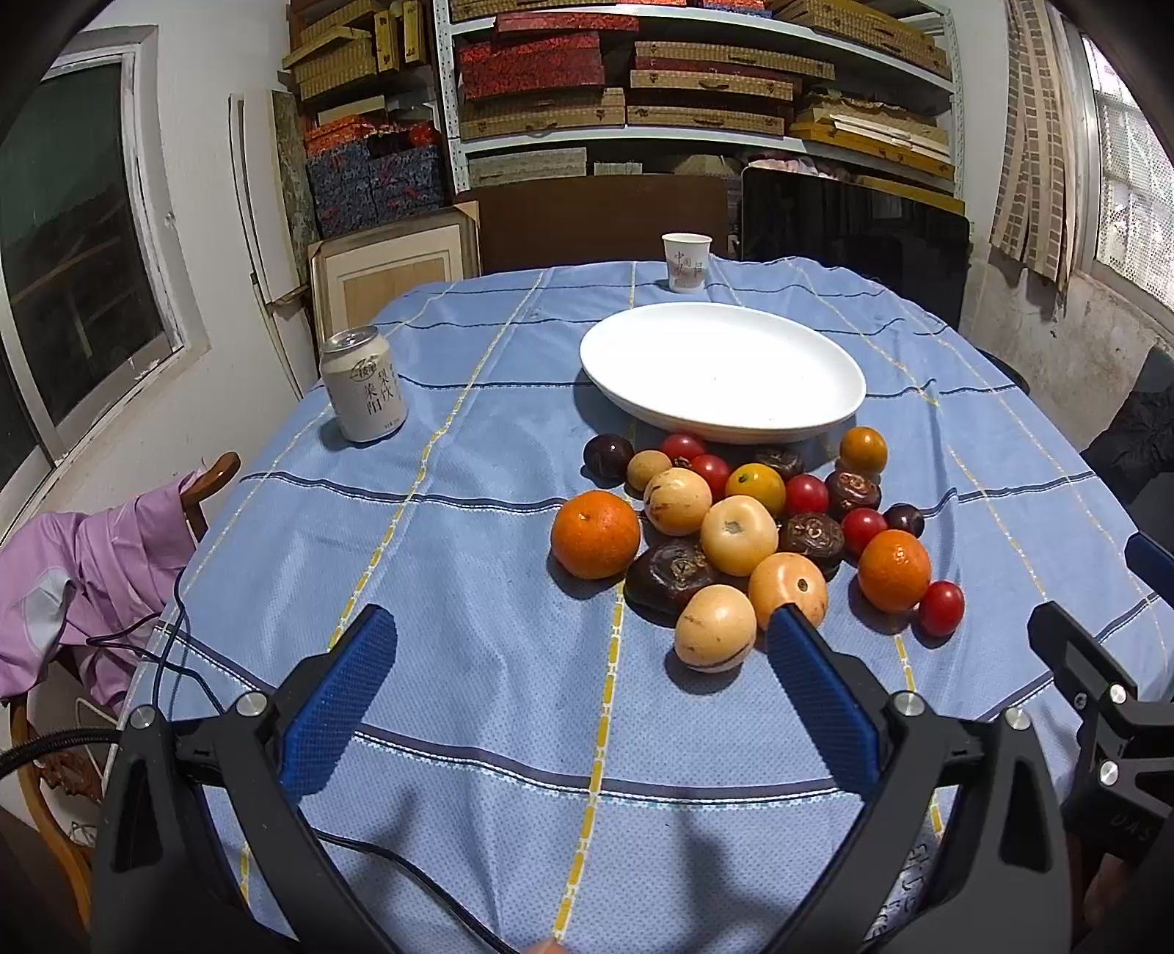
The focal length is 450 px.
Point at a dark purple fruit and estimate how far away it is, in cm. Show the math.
Pixel: (609, 452)
Opposite edges: (585, 446), (627, 464)
Size in the image = √((627 − 585)² + (464 − 446)²) = 46 px
Physical size ≈ 3.1 cm
Distance = focal length × physical size ÷ size in the image = 450 × 3.1 ÷ 46 = 30.3 cm
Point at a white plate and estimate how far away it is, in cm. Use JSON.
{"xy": [715, 372], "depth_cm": 40.1}
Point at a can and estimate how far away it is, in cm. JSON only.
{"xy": [360, 379], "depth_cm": 32.8}
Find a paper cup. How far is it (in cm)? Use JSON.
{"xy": [687, 253], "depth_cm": 57.1}
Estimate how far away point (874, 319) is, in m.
0.531
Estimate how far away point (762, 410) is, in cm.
34.9
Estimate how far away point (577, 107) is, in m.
1.050
